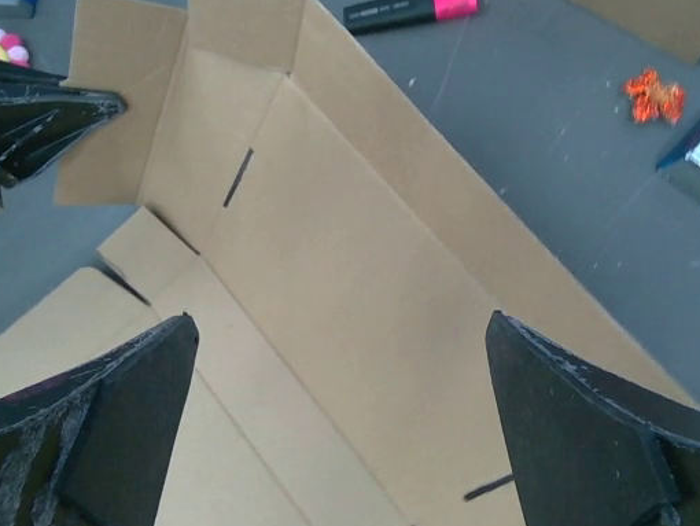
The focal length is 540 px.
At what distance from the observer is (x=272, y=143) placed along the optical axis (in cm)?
33.1

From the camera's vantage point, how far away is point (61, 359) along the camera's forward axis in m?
0.436

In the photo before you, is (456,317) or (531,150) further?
(531,150)

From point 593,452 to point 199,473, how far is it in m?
0.379

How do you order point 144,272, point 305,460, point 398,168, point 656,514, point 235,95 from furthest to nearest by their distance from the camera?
1. point 144,272
2. point 305,460
3. point 235,95
4. point 398,168
5. point 656,514

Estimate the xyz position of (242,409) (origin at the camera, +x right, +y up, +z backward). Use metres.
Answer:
(-0.082, -0.112, -0.411)

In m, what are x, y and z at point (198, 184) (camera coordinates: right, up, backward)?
(-0.109, 0.056, -0.386)

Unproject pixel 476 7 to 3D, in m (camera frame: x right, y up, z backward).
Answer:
(0.102, 0.205, -0.425)

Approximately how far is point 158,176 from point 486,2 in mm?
292

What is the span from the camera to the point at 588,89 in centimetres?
40.4

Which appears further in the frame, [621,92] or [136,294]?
[136,294]

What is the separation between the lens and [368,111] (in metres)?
0.274

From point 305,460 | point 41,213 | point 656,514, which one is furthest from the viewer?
point 41,213

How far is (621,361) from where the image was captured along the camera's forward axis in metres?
0.231

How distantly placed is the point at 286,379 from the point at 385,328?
118 millimetres

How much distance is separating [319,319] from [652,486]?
0.300 metres

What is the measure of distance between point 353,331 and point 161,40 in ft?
0.695

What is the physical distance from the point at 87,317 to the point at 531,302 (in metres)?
0.355

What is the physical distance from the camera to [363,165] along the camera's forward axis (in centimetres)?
29.4

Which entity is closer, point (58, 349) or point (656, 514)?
point (656, 514)

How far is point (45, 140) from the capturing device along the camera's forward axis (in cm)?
32.4

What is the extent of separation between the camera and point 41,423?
7.7 centimetres

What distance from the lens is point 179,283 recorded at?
1.410 feet
